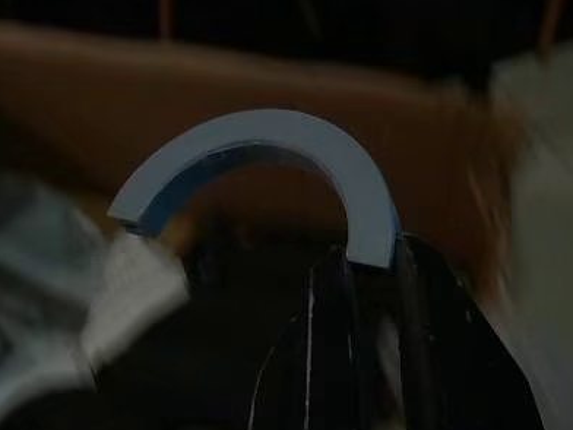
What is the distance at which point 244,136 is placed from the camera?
0.12m

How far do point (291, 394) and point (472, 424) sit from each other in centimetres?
2.2

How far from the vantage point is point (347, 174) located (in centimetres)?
10.8

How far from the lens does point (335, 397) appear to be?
0.236 feet

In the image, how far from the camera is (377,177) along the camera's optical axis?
0.11 metres

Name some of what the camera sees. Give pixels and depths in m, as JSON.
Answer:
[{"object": "curved white-blue strip", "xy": [259, 146], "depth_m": 0.116}]

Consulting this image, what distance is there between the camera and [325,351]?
0.08 meters

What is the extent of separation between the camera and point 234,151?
0.382 feet

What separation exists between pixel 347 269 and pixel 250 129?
0.123 ft

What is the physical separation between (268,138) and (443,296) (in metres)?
0.05

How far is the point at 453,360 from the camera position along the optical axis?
0.08m

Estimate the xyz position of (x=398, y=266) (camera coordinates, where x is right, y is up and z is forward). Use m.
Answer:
(0.018, -0.008, 0.097)

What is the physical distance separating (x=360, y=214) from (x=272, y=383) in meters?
0.04

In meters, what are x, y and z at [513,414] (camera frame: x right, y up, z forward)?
(0.027, -0.024, 0.071)

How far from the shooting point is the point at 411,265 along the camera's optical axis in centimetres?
9.3
